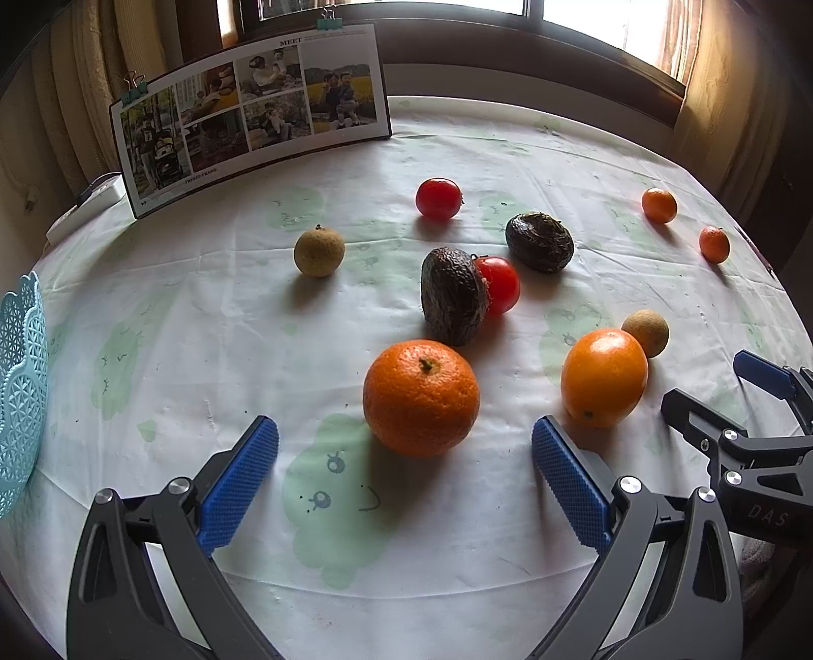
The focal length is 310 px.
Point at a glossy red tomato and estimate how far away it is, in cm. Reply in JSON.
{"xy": [501, 285], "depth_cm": 13.2}
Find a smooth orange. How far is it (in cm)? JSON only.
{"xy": [603, 377], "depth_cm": 9.4}
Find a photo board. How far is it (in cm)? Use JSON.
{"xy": [249, 112], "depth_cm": 22.0}
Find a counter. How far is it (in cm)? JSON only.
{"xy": [508, 533], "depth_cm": 9.0}
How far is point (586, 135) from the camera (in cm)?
33.0
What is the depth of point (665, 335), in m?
0.119
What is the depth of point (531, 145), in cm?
28.6
